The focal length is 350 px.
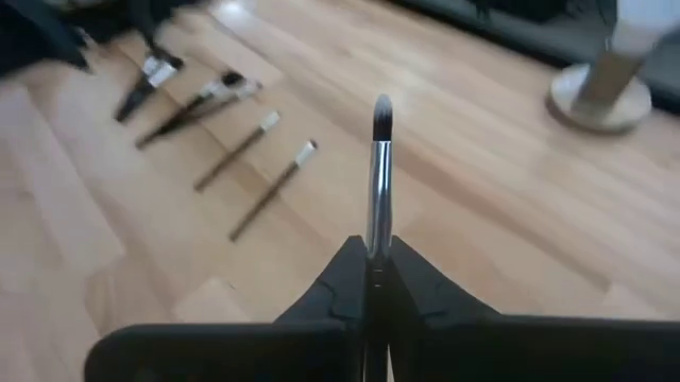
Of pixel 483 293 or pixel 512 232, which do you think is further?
pixel 512 232

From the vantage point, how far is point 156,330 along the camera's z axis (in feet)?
0.113

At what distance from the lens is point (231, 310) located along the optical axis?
279 millimetres

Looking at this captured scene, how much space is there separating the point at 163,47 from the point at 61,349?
0.440 m

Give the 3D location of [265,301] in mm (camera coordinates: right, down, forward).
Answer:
(-59, 90, 282)

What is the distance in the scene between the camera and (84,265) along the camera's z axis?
311mm

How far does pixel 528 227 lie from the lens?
30.9cm

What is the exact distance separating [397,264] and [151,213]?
0.327 meters

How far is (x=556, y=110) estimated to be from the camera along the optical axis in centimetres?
38.9

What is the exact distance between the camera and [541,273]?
0.283m

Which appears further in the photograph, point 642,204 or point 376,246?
point 642,204

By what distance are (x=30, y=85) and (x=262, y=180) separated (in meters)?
0.410

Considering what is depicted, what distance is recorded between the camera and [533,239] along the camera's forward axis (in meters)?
0.302

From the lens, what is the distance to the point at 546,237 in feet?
0.993

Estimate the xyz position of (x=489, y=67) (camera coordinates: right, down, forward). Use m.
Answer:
(0.200, -0.165, 0.452)

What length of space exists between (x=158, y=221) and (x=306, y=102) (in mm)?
218

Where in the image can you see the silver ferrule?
(374, 225)

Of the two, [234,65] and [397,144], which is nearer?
[397,144]
